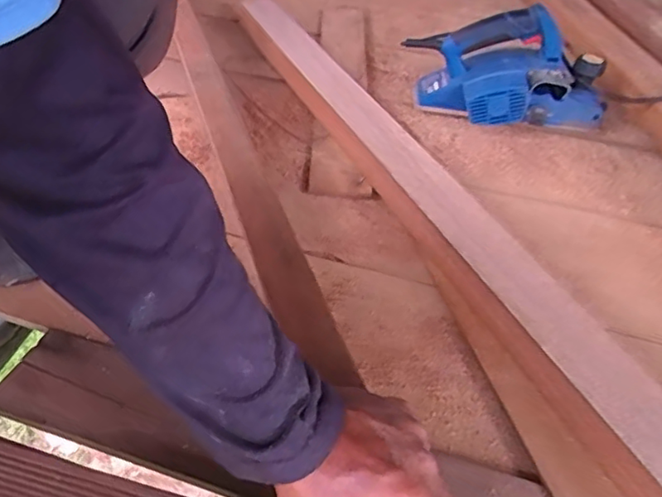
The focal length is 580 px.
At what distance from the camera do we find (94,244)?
262 mm

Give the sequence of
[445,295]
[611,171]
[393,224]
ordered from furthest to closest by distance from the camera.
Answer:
[611,171]
[393,224]
[445,295]

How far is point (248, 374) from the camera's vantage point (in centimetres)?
30.7

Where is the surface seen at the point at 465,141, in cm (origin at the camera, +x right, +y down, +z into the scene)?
(18.8, -15.3, 85.3)

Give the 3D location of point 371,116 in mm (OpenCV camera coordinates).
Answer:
(51, -173, 773)

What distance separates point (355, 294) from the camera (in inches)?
24.17

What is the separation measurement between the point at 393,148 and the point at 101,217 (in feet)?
1.66

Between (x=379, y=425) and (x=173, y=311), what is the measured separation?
0.453 feet

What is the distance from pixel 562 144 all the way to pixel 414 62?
1.046 feet

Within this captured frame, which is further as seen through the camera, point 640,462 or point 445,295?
point 445,295

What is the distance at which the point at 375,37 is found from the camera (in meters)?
1.11

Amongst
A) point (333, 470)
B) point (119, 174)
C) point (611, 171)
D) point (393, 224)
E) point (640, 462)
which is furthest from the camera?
point (611, 171)

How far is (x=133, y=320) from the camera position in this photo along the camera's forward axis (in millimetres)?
284

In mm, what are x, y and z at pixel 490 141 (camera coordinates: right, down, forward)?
(226, -154, 863)

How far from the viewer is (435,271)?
63.1cm

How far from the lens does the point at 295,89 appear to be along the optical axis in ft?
2.88

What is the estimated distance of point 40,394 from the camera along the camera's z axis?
48.3 centimetres

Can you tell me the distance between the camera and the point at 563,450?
0.51 metres

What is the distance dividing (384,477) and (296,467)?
47mm

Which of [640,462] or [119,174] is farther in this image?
[640,462]

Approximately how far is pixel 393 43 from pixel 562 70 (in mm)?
321

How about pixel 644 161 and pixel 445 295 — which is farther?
pixel 644 161

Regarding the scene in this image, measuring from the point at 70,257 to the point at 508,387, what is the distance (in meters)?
0.43
